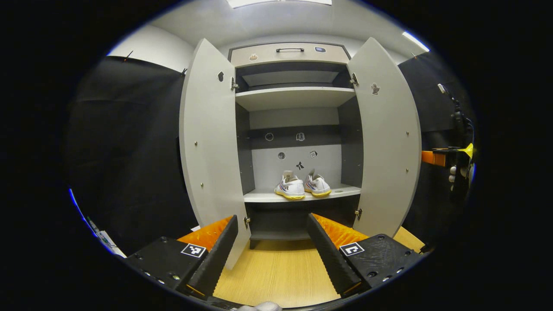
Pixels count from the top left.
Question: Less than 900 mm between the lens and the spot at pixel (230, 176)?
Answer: Yes.

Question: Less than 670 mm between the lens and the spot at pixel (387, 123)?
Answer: Yes.

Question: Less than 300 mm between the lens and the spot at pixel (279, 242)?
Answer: No.

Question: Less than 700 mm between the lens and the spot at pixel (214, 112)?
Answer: Yes.

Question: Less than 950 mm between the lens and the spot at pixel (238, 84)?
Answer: Yes.

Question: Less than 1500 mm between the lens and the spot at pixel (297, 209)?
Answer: Yes.

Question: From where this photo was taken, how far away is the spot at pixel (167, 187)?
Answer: 717 mm.

